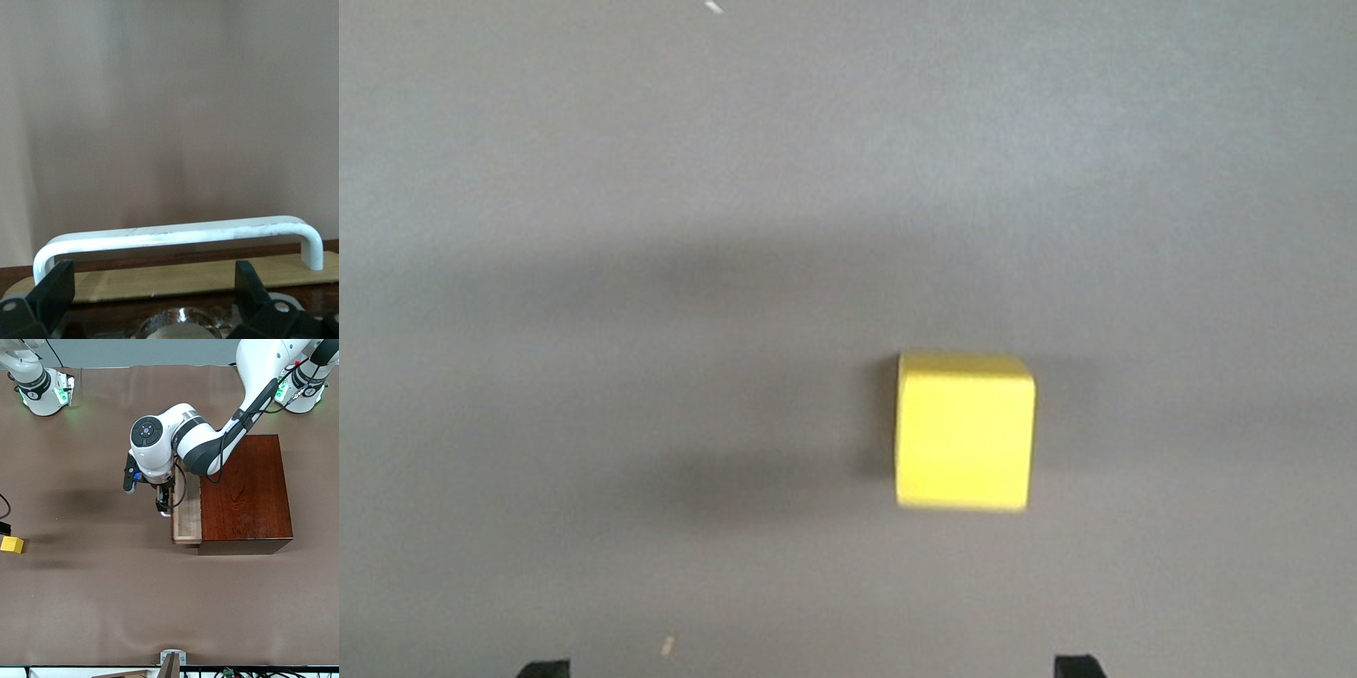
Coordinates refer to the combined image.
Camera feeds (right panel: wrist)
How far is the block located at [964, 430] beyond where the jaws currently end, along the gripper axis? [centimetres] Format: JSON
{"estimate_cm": 13.7}

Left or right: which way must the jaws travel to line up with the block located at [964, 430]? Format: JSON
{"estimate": "right"}

